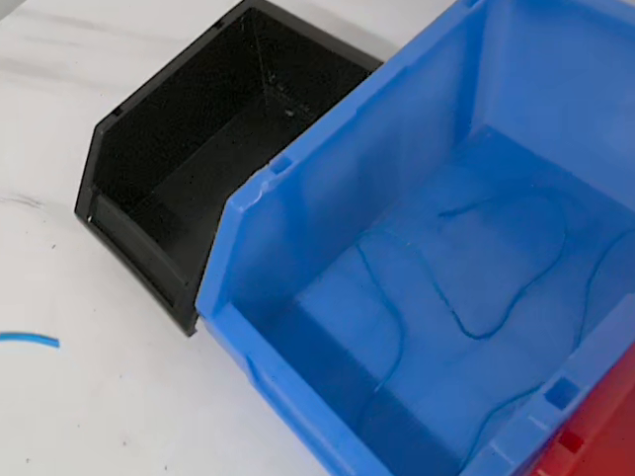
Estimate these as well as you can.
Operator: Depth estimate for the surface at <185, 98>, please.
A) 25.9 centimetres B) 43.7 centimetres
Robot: B)
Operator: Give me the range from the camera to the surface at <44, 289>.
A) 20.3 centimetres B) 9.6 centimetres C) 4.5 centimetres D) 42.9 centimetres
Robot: D)
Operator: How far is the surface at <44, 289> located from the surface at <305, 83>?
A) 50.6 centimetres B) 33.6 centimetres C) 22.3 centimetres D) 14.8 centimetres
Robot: C)
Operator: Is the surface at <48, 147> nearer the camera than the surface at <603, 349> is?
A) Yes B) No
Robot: B)
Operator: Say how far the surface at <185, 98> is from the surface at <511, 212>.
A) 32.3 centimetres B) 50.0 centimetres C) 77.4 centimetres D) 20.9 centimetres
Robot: D)
